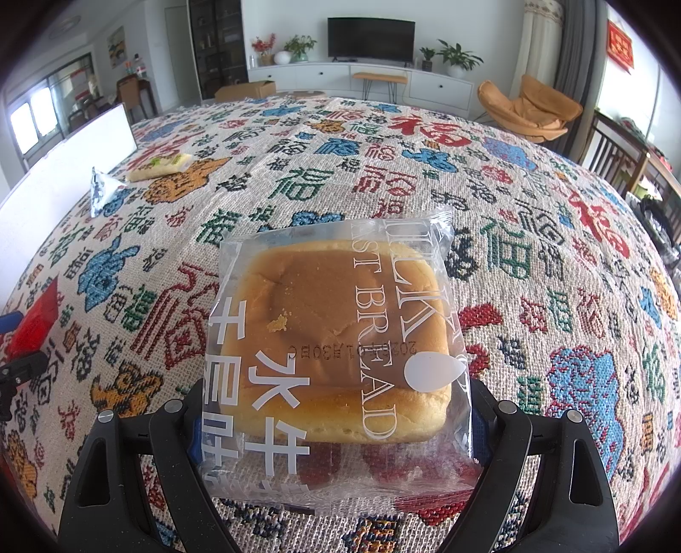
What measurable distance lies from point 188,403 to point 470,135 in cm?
42.3

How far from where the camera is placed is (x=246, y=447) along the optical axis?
0.06m

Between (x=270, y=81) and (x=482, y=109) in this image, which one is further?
(x=270, y=81)

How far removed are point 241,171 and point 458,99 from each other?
258.5 centimetres

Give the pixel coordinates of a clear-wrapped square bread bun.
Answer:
[336, 340]

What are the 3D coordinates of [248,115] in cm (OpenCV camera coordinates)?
(-14.8, -28.1, 36.0)

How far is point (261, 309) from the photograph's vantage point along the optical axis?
0.275 ft

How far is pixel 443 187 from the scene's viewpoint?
207 millimetres

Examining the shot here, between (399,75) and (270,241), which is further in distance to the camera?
(399,75)

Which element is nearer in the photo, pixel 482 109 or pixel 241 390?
pixel 241 390

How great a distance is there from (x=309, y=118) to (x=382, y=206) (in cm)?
23.4

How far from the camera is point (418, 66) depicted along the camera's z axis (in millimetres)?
1817

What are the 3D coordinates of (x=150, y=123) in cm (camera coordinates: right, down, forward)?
(-47.8, -40.7, 45.5)

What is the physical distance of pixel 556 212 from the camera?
19.6 cm

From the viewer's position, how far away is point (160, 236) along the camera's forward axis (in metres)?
0.17

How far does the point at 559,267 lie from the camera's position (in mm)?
144

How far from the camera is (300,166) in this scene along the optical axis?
0.23 m

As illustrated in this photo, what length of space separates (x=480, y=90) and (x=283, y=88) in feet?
6.54
